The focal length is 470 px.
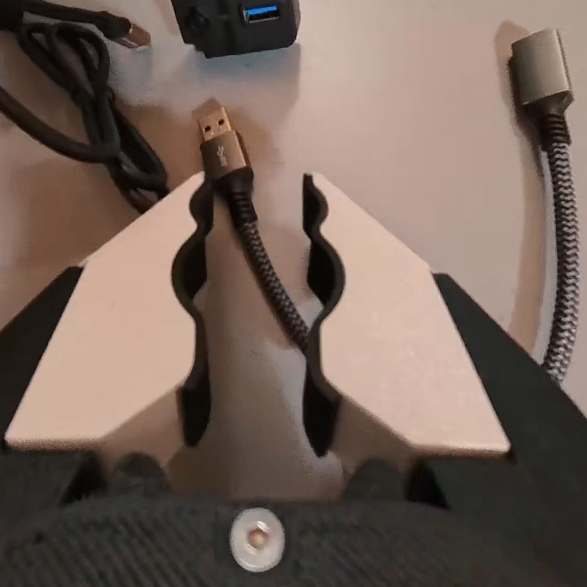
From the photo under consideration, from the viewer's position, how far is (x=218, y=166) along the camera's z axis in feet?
0.55

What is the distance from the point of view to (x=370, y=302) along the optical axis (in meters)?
0.09

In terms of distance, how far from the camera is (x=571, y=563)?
0.197ft

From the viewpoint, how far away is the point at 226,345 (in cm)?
16.4

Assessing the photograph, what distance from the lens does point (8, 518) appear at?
5.8cm

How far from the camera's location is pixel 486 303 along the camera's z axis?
0.539 feet

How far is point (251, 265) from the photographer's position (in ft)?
0.55

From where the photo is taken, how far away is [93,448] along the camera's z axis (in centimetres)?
6.5

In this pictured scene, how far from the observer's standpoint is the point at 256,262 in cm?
16.4
